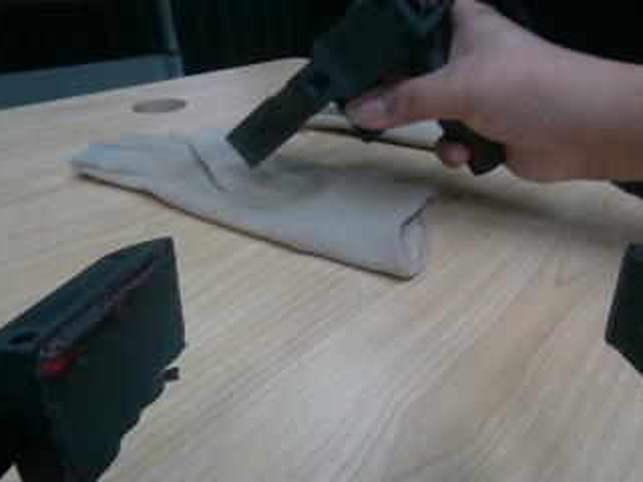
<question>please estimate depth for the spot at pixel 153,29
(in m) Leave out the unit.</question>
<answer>1.252</answer>
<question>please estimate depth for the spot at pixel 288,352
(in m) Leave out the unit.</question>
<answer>0.171</answer>
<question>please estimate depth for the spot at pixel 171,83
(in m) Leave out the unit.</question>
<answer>0.509</answer>
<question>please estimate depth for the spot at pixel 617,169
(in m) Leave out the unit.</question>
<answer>0.198</answer>
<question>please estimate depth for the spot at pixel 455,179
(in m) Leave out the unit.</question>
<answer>0.296</answer>
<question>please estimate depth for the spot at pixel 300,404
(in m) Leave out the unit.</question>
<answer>0.151</answer>
